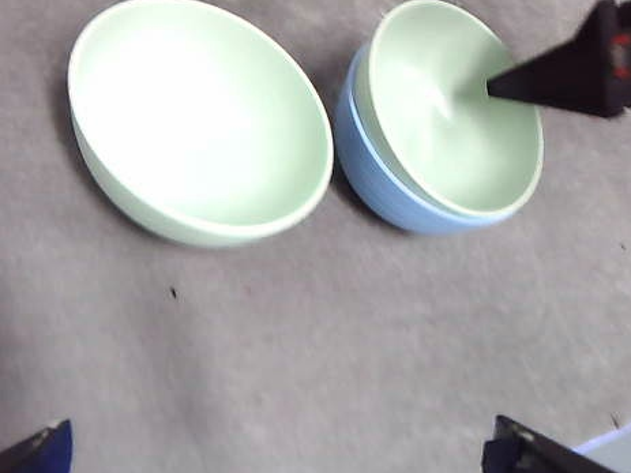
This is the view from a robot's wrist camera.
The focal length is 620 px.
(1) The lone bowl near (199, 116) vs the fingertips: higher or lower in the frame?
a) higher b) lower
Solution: a)
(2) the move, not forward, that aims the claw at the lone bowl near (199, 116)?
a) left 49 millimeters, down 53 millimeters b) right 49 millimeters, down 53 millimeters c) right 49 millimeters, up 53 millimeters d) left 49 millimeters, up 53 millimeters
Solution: d)
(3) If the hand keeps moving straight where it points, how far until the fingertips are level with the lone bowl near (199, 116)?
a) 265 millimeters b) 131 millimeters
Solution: a)
